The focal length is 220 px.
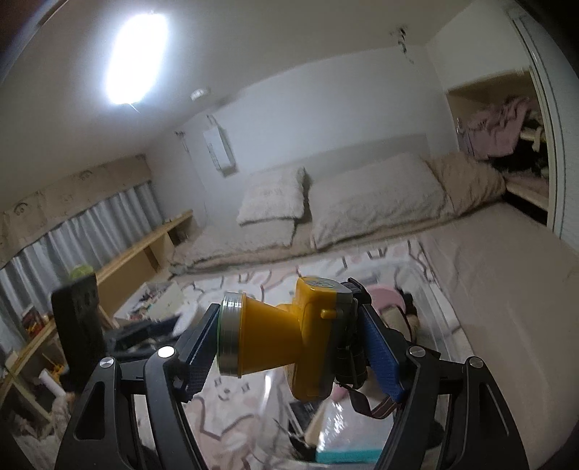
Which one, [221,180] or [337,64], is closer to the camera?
[337,64]

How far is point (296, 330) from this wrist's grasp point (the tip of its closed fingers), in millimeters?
24

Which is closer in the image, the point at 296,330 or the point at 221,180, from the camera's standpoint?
the point at 296,330

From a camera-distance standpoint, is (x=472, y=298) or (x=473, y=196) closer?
(x=472, y=298)

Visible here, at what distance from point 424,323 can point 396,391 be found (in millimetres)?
522

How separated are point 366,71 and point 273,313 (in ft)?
4.69

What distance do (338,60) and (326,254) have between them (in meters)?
1.14

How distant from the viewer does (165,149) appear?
1.40m

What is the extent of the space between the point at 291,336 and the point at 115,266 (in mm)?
1233

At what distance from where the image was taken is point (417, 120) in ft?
3.34

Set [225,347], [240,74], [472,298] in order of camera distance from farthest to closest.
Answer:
1. [240,74]
2. [472,298]
3. [225,347]

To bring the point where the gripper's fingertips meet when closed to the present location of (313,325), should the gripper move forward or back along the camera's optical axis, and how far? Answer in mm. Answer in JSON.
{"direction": "back", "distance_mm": 26}

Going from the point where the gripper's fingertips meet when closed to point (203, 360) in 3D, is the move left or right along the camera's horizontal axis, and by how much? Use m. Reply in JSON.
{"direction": "left", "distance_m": 0.039}

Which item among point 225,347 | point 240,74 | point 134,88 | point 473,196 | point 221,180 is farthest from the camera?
point 221,180

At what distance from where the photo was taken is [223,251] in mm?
1171

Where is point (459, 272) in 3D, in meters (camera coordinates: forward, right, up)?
(0.551, 0.524, -0.074)

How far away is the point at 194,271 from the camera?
1236mm

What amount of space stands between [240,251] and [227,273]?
0.456 ft

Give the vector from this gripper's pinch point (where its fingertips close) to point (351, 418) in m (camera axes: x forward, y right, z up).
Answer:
(0.090, 0.076, -0.184)

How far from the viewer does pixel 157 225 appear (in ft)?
5.21

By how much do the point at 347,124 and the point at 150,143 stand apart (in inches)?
56.51

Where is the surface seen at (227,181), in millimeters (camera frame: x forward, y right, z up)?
(1446, -443, 460)

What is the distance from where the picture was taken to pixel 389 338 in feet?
0.27

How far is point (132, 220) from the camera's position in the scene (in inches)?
52.65

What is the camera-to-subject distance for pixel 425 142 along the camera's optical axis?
1.07m

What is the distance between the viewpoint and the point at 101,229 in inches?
42.40

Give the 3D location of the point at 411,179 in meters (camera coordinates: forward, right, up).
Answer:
(0.905, 0.564, 0.324)
